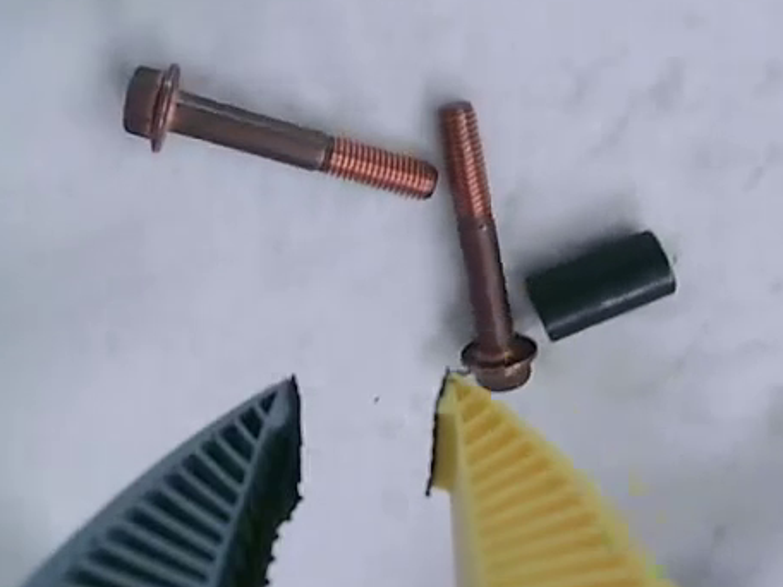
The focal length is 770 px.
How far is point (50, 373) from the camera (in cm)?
22.0
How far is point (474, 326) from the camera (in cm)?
21.6
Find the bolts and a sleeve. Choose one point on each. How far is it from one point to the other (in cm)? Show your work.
Bolts: at (277, 141), depth ≈ 18.8 cm
Sleeve: at (598, 282), depth ≈ 19.5 cm
Difference across the image ≈ 8.7 cm
Depth difference = 19.5 - 18.8 = 0.7 cm
Total distance = sqrt(difference across the image^2 + depth difference^2) = sqrt(8.7^2 + 0.7^2) = 8.7 cm
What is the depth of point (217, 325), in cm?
21.6
